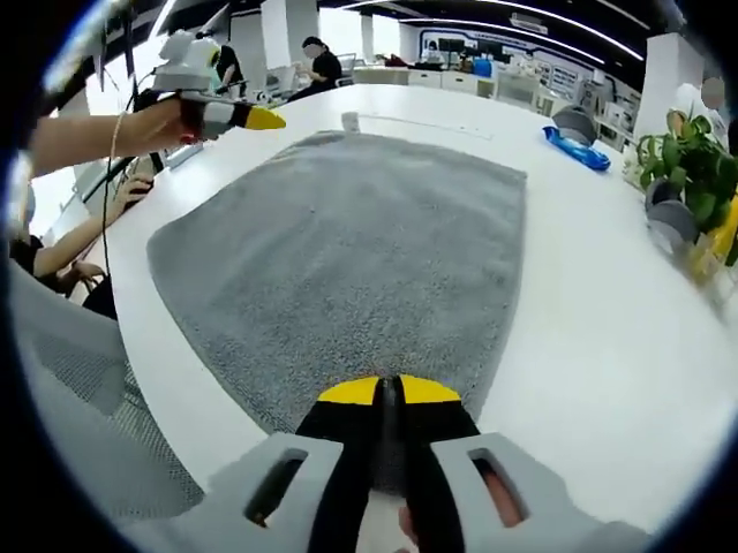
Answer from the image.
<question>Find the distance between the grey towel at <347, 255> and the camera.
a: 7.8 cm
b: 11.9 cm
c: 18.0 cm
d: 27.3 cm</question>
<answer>c</answer>
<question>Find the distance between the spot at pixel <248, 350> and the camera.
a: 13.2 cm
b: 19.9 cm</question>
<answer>a</answer>
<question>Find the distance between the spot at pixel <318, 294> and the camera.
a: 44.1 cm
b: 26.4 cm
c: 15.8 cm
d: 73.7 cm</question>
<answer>c</answer>
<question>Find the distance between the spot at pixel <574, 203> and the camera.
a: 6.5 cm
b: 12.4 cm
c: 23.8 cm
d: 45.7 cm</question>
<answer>c</answer>
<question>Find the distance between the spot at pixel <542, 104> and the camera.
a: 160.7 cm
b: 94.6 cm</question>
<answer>a</answer>
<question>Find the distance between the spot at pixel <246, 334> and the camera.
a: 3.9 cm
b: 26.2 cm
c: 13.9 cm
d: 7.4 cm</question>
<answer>c</answer>
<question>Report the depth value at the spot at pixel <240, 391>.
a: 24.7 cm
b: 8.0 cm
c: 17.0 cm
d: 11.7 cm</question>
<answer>d</answer>
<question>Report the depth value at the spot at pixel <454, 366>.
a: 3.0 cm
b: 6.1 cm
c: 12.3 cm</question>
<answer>c</answer>
